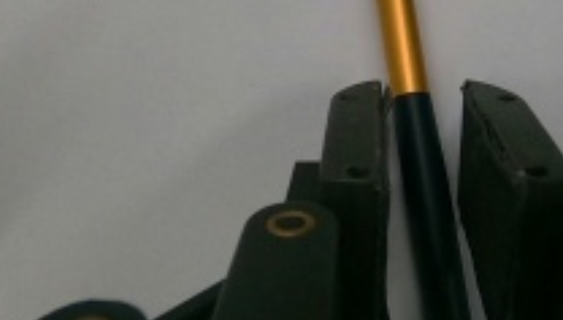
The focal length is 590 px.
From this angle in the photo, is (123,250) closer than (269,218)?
No

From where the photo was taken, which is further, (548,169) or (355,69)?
(355,69)

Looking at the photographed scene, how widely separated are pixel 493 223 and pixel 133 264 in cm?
6.8

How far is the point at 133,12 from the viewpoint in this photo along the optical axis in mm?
125

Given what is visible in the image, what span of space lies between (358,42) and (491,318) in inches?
2.35

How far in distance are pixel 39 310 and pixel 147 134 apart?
0.037m

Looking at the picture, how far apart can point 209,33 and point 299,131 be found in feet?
0.092

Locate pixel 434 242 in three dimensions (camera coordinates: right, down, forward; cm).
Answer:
(2.5, 1.3, 9.4)

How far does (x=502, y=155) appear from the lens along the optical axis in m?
0.075

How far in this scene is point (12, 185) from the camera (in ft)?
0.400

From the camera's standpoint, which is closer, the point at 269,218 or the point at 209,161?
the point at 269,218

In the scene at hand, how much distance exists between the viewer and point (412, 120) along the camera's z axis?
0.093 meters

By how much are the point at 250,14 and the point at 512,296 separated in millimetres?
76

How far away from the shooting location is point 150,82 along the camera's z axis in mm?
122

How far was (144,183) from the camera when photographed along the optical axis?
118 mm

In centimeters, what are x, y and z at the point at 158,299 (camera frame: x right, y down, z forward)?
(-2.2, 2.5, 11.3)

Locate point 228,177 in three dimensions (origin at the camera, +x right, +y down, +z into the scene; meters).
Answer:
(-0.010, 0.003, 0.115)

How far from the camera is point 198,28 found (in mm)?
122

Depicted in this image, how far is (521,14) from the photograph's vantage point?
0.368 ft

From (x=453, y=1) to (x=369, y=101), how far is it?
40 millimetres

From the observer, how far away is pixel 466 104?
8.9 cm
